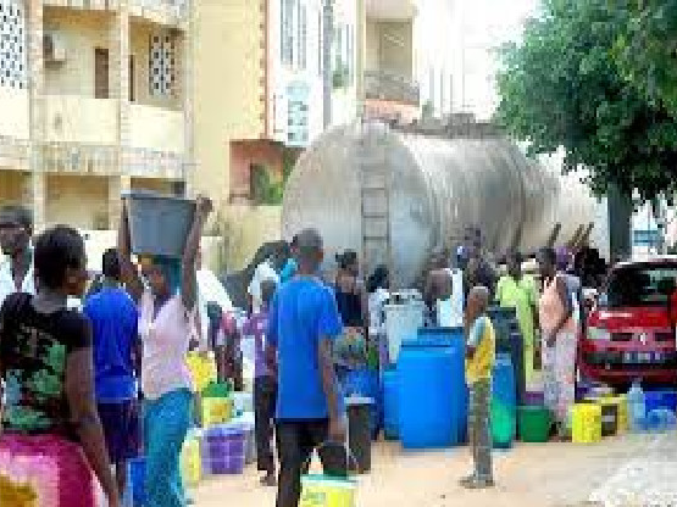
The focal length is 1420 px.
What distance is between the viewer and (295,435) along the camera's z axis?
7773 mm

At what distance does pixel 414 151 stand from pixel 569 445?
6311 millimetres

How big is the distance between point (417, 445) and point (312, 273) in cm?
544

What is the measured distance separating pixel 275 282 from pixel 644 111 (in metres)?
6.55

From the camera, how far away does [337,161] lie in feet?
60.3

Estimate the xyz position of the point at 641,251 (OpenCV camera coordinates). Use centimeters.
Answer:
(951, -6, 4463)

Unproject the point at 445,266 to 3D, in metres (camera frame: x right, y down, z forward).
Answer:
(1.37, 0.16, 18.11)

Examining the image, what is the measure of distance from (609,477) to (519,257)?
789 centimetres

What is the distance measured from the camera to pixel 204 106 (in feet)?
115

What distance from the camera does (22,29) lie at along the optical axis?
2892 cm

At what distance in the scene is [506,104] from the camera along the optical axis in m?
20.9

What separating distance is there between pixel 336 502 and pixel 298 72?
29625 mm

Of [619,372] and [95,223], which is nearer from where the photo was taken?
[619,372]

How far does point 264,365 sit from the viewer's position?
10.6m

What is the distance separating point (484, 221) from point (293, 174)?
3.66 m

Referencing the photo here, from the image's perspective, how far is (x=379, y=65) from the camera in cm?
4785

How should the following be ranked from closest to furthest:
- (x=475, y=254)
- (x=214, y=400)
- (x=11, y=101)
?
1. (x=214, y=400)
2. (x=475, y=254)
3. (x=11, y=101)

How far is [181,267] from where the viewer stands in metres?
7.66

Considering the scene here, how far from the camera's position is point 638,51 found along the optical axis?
36.7ft

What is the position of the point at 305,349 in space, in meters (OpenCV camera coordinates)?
(-0.18, 0.52, 7.69)

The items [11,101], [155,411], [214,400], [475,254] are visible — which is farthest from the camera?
[11,101]

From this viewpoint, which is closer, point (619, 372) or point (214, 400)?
point (214, 400)

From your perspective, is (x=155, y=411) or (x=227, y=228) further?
(x=227, y=228)
